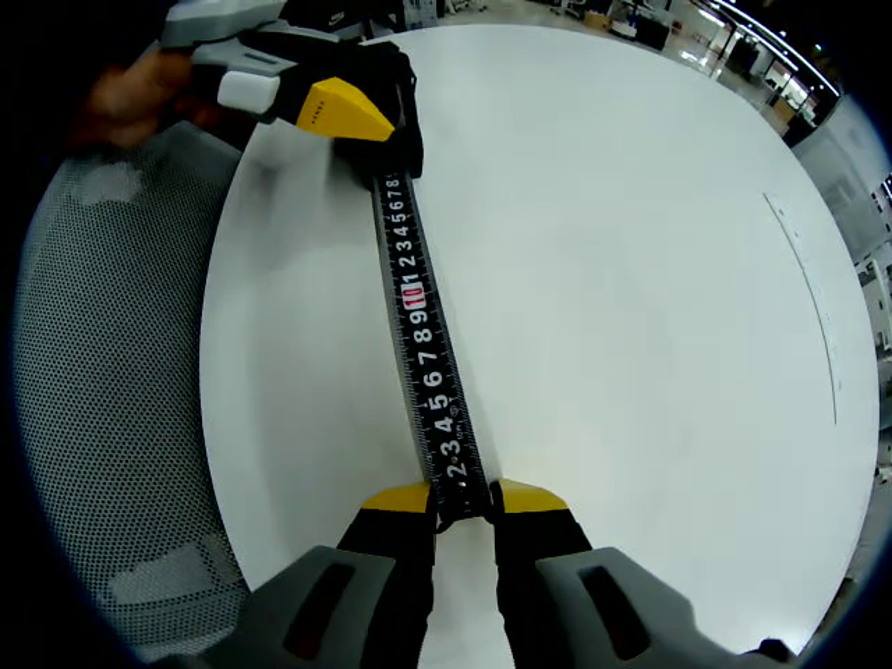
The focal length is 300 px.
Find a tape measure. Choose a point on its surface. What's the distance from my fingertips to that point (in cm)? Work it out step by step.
Where the fingertips would meet: pixel (466, 478), depth ≈ 12.5 cm
Tape measure: pixel (432, 383), depth ≈ 12.1 cm
Forward = object depth − fingertip depth = 12.1 − 12.5 = -0.4 cm
Right of the fingertips ≈ -1.4 cm
Down from the fingertips ≈ -4.5 cm
Total distance = √(forward² + right² + down²) = √((-0.4)² + (-1.4)² + (-4.5)²) = 4.7 cm
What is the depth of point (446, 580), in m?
0.12
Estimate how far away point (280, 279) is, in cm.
15.6
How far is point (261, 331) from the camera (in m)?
0.15
